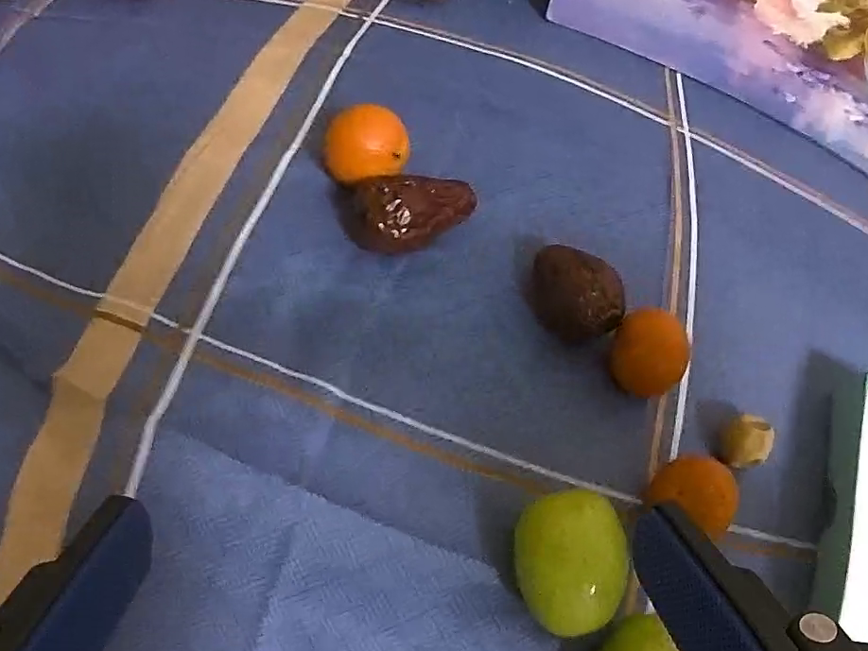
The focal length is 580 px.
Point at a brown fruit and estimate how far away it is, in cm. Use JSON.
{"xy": [402, 214], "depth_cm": 22.5}
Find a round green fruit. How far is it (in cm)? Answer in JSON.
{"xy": [569, 538], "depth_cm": 17.0}
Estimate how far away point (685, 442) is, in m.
0.220
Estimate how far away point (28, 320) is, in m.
0.212
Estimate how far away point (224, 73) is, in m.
0.283
